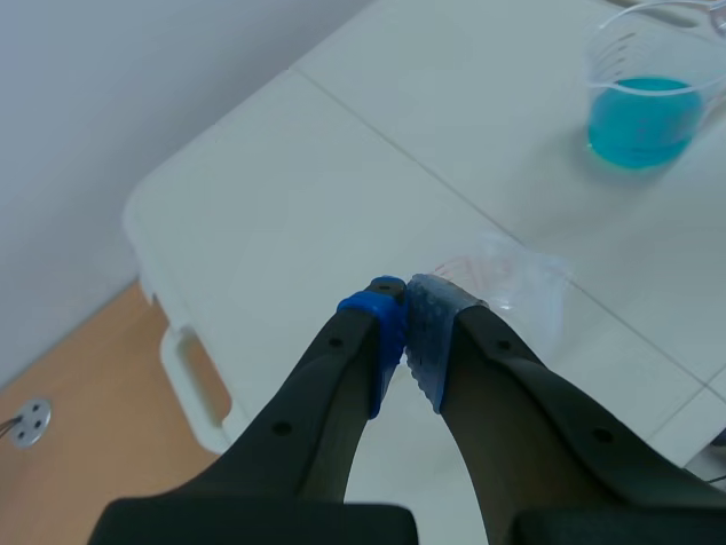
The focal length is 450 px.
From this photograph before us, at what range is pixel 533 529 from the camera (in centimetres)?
4.5

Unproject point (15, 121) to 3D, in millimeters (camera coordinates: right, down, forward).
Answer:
(-415, -180, 537)

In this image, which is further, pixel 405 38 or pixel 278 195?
pixel 405 38

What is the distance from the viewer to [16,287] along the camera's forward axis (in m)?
0.651

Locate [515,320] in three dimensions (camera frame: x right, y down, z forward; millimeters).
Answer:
(108, 34, 316)

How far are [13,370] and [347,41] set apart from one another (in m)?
0.729

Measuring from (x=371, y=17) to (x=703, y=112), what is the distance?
1.208ft

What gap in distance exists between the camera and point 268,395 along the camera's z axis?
13.54 inches

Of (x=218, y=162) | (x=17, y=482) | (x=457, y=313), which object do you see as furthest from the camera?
(x=17, y=482)

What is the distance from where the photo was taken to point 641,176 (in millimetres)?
340

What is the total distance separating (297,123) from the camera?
0.483m

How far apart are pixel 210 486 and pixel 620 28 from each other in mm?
409

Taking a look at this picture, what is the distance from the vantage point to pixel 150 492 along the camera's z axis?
1.874 ft

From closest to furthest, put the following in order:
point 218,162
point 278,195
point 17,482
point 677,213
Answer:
point 677,213 < point 278,195 < point 218,162 < point 17,482

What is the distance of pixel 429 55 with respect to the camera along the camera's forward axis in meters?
0.472

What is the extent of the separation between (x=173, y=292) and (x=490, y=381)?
1.286 ft

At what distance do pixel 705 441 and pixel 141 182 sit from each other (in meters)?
0.560

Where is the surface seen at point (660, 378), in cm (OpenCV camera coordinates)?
(18.3, 6.5, 27.3)

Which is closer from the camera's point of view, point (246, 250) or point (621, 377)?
point (621, 377)

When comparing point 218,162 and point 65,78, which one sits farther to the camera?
point 65,78

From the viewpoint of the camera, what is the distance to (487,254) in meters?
0.346

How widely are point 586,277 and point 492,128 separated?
0.538ft

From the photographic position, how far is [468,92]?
1.417 feet
